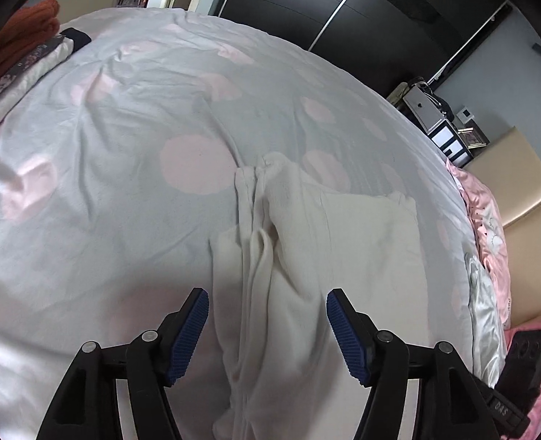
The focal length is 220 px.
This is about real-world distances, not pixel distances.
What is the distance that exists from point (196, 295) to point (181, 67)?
314mm

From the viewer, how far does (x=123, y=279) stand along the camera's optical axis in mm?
121

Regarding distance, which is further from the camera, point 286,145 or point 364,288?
point 286,145

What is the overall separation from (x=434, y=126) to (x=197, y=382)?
1.321m

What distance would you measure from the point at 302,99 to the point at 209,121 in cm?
19.8

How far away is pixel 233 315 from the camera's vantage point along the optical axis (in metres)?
0.137

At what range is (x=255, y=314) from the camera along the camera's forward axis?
11.9 centimetres

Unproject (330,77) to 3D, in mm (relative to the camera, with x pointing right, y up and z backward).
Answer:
(163, 387, -503)

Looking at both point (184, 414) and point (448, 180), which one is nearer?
point (184, 414)

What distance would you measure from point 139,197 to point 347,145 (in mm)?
298

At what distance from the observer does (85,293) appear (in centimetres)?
10.4

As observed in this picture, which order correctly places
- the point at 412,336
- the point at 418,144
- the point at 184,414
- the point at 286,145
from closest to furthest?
1. the point at 184,414
2. the point at 412,336
3. the point at 286,145
4. the point at 418,144

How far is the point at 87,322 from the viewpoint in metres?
0.096

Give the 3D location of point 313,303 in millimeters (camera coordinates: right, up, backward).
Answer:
(25, -48, -123)

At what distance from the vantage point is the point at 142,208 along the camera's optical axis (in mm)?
148

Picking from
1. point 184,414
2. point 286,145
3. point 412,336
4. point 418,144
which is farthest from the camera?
point 418,144

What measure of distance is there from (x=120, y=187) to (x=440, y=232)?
0.519m

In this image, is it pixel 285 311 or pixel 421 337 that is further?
pixel 421 337

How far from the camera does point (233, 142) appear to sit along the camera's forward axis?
213 millimetres

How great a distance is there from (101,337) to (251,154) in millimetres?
202

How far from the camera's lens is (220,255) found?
15.3 centimetres

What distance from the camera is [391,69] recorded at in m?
1.203

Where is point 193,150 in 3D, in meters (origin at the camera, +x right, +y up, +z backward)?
(-0.070, 0.064, -0.191)
